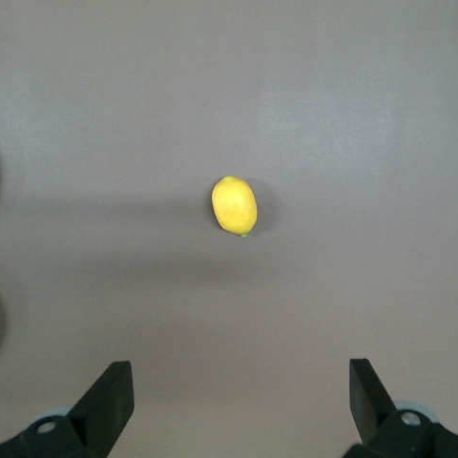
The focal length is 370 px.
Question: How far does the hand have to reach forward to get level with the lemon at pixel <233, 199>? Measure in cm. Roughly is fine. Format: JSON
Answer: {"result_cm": 36}

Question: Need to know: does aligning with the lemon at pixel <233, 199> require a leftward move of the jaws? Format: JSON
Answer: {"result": true}

